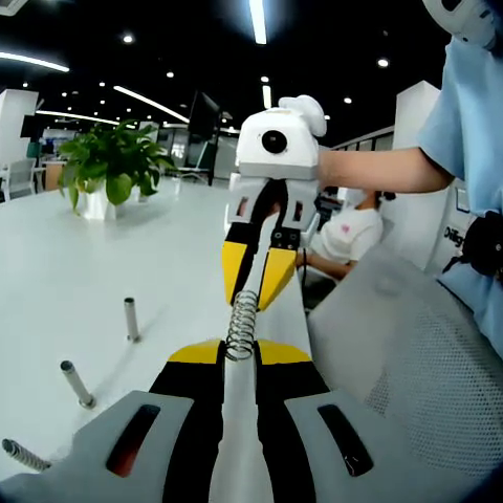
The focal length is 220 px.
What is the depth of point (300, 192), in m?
0.20
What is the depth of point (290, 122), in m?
0.16
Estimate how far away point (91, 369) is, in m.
0.17
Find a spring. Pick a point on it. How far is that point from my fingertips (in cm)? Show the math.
Where the fingertips would meet: at (239, 348), depth: about 11.6 cm
Spring: at (242, 326), depth: about 12.6 cm
Forward = object depth - fingertip depth = 12.6 - 11.6 = 1.0 cm
Right of the fingertips: about 0.2 cm
Down from the fingertips: about -1.0 cm
Total distance = sqrt(forward^2 + right^2 + down^2) = sqrt(1.0^2 + 0.2^2 + (-1.0)^2) = 1.4 cm
